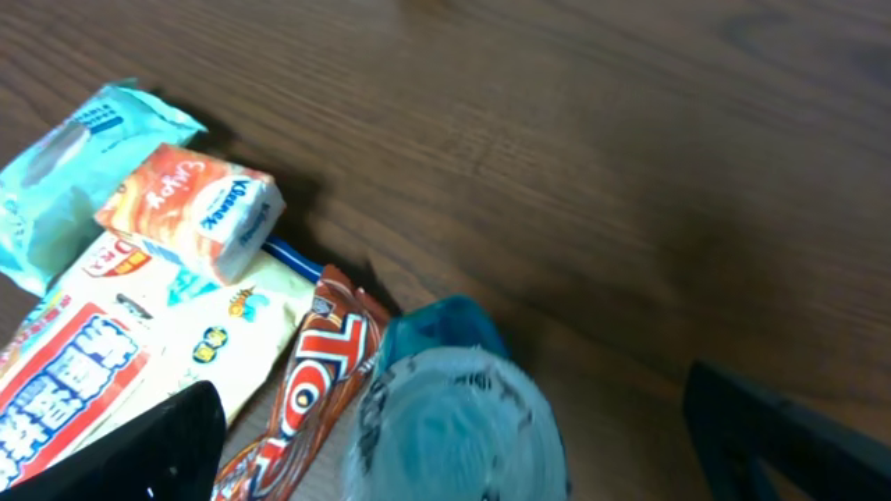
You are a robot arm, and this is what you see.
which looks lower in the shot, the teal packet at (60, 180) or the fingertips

The fingertips.

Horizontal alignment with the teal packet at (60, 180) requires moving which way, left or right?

Left.

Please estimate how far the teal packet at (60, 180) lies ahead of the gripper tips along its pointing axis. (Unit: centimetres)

About 15.1 centimetres.

